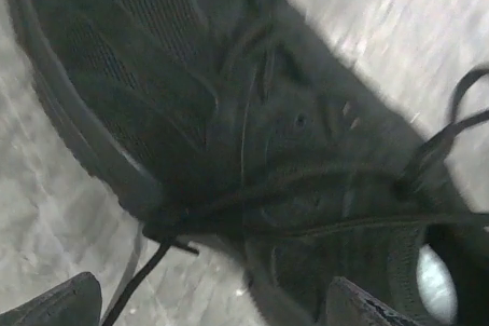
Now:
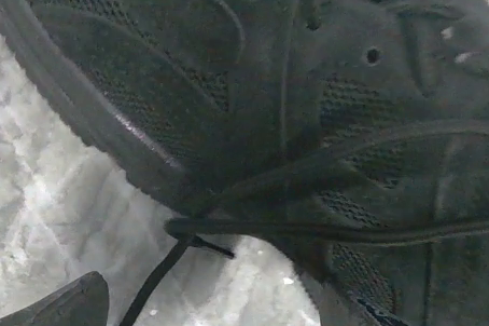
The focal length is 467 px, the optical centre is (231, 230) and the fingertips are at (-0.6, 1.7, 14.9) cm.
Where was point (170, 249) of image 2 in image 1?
[149, 258]
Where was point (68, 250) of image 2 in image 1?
[69, 256]
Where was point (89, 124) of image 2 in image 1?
[98, 160]
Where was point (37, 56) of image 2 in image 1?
[64, 108]
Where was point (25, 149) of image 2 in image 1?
[43, 176]
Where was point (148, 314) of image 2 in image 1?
[128, 312]
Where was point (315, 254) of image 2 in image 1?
[260, 258]
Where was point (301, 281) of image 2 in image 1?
[249, 292]
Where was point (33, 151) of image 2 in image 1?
[49, 178]
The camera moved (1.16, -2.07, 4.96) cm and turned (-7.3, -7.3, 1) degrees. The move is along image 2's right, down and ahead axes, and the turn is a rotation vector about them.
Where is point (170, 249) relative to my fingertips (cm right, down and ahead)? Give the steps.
In image 1: (149, 258)
Lens distortion: small
Without the rotation = (149, 258) rotated by (7.3, 7.3, -1) degrees = (209, 199)
Shift in y = 199 - 249 = -50 px
Pixels from centre = 199 - 230 = -31 px
Depth = (focal length × move down - pixels from centre × move ahead) / shift = (467 × (-2.07) - (-31) × 4.96) / (-50) = (-966.69 - (-153.76)) / (-50) = -812.93 / (-50) = 16.3 cm
Right of the camera = (x - centre x) × depth / focal length = (170 - 231) × 16.3 / 467 = -2.1 cm
Down from the camera = (y - centre y) × depth / focal length = (249 - 230) × 16.3 / 467 = 0.7 cm
Offset = (right, down, depth) - fingertips = (-2.1, 0.7, 16.3) - (-0.6, 1.7, 14.9) = (-1.5, -1.0, 1.4) cm
Between the fingers? no
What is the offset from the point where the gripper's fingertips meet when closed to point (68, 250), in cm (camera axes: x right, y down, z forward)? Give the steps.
In image 1: (69, 256)
Lens distortion: small
Without the rotation = (69, 256) rotated by (7.3, 7.3, -1) degrees = (133, 199)
Shift in x = 133 - 68 = 65 px
Pixels from centre = 133 - 231 = -98 px
Depth = (focal length × move right - pixels from centre × move ahead) / shift = (467 × 1.16 - (-98) × 4.96) / 65 = (541.72 - (-486.08)) / 65 = 1027.8 / 65 = 15.8 cm
Right of the camera = (x - centre x) × depth / focal length = (68 - 231) × 15.8 / 467 = -5.5 cm
Down from the camera = (y - centre y) × depth / focal length = (250 - 230) × 15.8 / 467 = 0.7 cm
Offset = (right, down, depth) - fingertips = (-5.5, 0.7, 15.8) - (-0.6, 1.7, 14.9) = (-4.9, -1.0, 0.9) cm
Between the fingers? maybe
